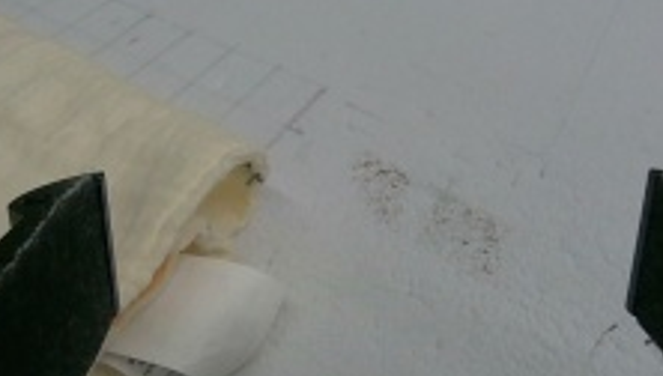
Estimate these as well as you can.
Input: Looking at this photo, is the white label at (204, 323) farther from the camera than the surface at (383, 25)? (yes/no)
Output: no
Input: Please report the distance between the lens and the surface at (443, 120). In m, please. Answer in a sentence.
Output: The distance from the camera to the surface at (443, 120) is 0.218 metres.
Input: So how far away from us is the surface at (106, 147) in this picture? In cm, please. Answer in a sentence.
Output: Relative to the camera, the surface at (106, 147) sits at a depth of 15.9 centimetres.
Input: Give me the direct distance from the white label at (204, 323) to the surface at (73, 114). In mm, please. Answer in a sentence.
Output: Taking depth into account, the white label at (204, 323) and the surface at (73, 114) are 66 millimetres apart.
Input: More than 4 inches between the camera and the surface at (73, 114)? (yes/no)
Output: yes
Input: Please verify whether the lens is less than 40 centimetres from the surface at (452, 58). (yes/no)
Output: yes
